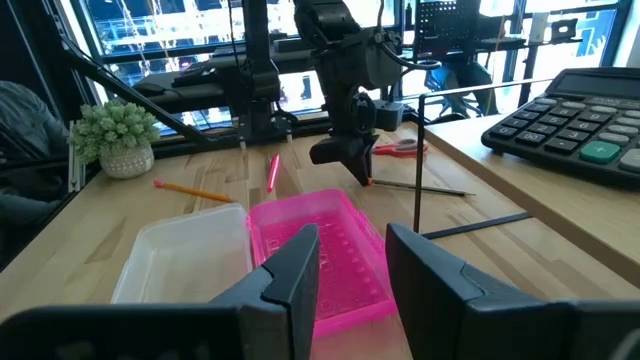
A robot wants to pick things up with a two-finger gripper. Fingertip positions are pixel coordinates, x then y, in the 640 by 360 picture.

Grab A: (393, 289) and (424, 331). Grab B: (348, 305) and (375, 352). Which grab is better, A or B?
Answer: B

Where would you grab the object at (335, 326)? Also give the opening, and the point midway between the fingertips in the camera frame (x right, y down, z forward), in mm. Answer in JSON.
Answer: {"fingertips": [[308, 340], [400, 317]], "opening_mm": 86, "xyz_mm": [28, 132, 289]}

